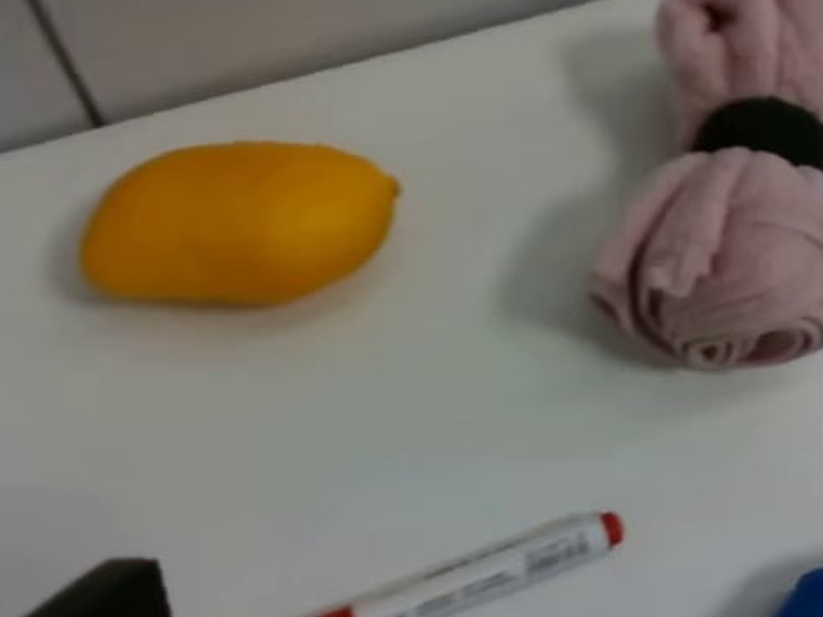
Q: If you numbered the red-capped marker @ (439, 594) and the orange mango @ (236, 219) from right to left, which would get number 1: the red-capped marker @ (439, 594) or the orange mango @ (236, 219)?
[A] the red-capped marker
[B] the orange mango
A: [A] the red-capped marker
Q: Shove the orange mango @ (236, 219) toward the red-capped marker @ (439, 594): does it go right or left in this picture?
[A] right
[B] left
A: [A] right
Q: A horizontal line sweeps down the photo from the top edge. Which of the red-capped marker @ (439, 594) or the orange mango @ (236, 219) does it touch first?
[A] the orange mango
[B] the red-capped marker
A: [A] the orange mango
